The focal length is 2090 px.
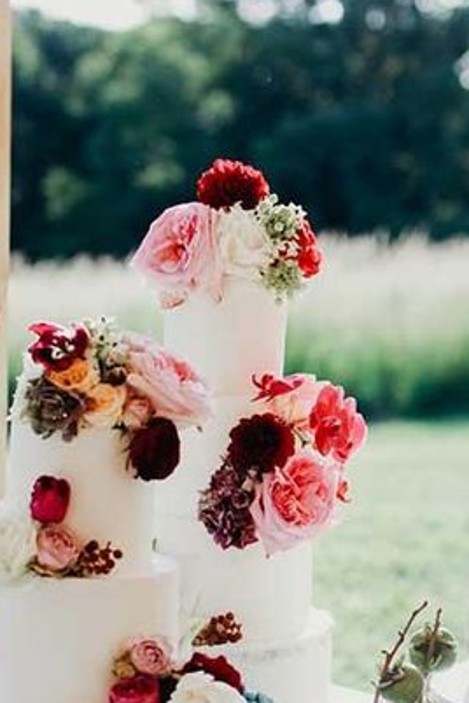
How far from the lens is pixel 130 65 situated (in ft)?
16.6

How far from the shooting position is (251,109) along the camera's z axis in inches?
203

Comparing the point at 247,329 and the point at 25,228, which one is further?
the point at 25,228

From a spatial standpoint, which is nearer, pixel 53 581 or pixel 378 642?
pixel 53 581

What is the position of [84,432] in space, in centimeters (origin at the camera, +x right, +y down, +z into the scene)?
(-13, 7, 187)

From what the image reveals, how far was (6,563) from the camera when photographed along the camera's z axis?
6.11 feet

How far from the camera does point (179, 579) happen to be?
2026 mm

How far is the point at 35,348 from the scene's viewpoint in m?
1.88

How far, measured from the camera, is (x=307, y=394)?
2.11m

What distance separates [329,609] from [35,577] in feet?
9.09

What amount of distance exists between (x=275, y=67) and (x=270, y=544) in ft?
10.5

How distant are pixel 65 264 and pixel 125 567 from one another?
10.2 feet

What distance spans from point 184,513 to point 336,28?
3.15 meters

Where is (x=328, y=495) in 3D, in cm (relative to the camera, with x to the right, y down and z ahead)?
(9, 14, 208)

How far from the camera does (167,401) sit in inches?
74.3

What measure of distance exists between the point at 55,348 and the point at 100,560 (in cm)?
20

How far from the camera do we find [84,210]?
501cm

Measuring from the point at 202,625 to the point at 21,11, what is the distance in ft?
9.95

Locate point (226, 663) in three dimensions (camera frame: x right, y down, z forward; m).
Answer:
(-0.01, 0.29, 1.90)

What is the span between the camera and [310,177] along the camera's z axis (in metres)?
5.11

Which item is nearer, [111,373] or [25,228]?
[111,373]
